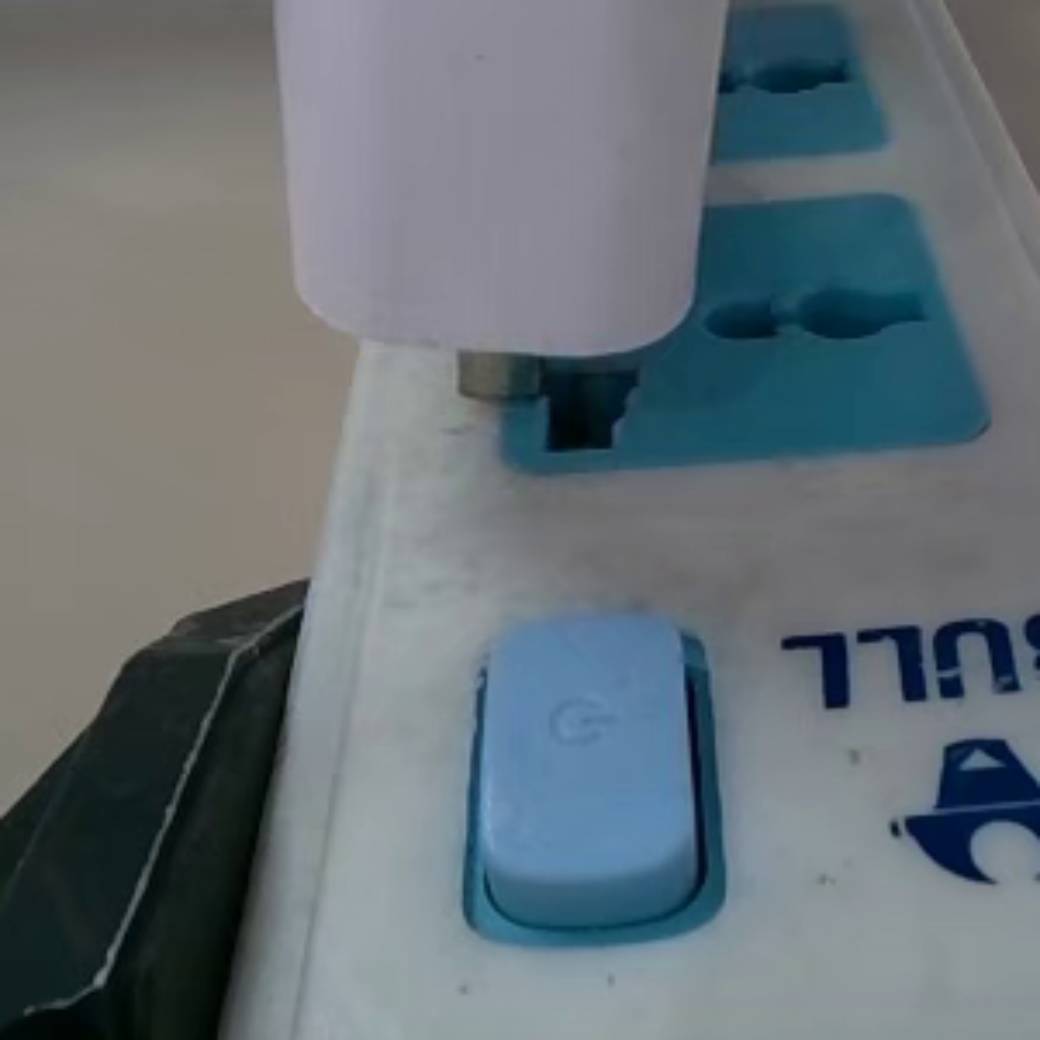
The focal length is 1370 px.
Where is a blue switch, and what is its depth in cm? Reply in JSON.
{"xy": [582, 775], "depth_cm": 6.9}
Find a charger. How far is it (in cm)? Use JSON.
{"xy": [478, 19], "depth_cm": 7.0}
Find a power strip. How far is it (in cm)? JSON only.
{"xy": [938, 810], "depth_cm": 6.9}
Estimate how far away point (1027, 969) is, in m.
0.063
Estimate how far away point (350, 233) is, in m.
0.077
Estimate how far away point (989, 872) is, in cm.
6.6
